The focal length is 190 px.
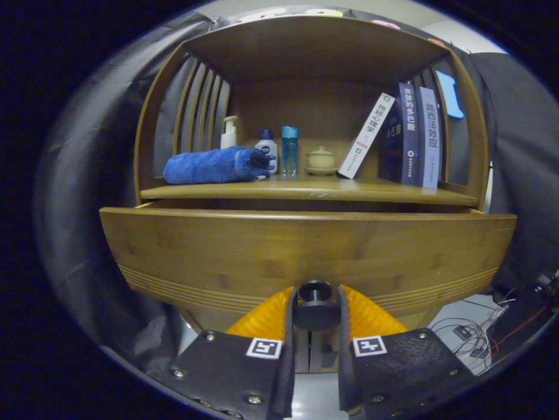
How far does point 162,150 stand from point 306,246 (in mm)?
639

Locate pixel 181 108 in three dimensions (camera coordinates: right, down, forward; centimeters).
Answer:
(-21.3, -23.3, 29.5)

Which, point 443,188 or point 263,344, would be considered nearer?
point 263,344

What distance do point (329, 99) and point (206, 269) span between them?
57.1 cm

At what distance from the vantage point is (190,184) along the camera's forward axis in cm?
28.6

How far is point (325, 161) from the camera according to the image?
416 mm

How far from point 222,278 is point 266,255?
0.189 feet

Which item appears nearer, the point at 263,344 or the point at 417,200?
the point at 263,344

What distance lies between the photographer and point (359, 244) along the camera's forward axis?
140 millimetres

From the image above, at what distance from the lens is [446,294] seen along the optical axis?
12.9 cm

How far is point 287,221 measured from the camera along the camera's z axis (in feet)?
0.481

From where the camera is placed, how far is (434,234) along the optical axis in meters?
0.126

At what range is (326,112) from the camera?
477mm

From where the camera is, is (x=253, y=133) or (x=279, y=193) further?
(x=253, y=133)

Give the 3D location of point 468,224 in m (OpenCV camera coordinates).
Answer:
(0.181, 0.014, 0.116)

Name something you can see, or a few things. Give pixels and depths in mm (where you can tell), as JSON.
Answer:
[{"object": "clear blue bottle", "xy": [290, 150]}, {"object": "small lidded pot", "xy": [320, 158], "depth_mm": 414}, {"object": "rolled blue towel", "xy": [215, 165], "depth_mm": 268}, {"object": "pump bottle", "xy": [228, 132], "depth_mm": 446}, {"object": "dark cap", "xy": [266, 135], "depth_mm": 456}, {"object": "drawer", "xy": [308, 250], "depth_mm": 148}]

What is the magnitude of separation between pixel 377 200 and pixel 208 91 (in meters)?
0.475

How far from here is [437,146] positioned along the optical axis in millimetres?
245
